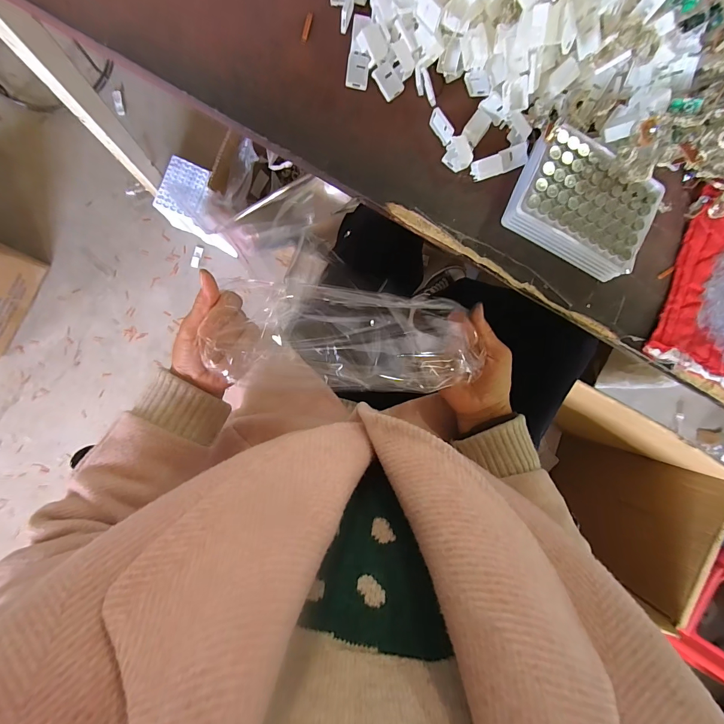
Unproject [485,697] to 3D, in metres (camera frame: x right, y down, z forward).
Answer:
(0.049, 0.132, 0.139)

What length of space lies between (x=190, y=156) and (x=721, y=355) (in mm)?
1168

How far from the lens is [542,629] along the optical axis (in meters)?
0.151

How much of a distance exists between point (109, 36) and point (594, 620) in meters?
0.528

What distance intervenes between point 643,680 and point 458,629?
0.095 metres

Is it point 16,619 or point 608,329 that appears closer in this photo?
point 16,619

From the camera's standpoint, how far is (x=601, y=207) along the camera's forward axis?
32.7 centimetres

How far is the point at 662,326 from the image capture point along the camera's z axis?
0.376 m

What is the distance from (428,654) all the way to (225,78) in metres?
0.441

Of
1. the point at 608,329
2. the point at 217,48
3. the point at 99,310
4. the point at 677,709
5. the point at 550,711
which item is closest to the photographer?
the point at 550,711

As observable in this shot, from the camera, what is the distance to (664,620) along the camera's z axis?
26.64 inches

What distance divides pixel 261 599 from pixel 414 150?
362 mm

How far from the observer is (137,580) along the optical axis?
0.526ft

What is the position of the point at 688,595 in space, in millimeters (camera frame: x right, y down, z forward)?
(614, 438, 662)

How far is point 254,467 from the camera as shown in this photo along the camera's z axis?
0.210 meters

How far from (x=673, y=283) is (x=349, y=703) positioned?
47.0cm

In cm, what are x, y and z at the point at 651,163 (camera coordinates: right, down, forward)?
(26.3, -18.0, 32.0)

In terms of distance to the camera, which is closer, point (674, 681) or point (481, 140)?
point (674, 681)

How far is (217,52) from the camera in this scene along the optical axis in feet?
0.999

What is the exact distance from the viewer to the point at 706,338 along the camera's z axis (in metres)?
0.387

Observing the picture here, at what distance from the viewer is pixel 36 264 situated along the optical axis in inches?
34.48

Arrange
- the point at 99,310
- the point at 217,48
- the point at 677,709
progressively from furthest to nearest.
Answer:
the point at 99,310 > the point at 217,48 > the point at 677,709

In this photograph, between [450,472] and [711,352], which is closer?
[450,472]
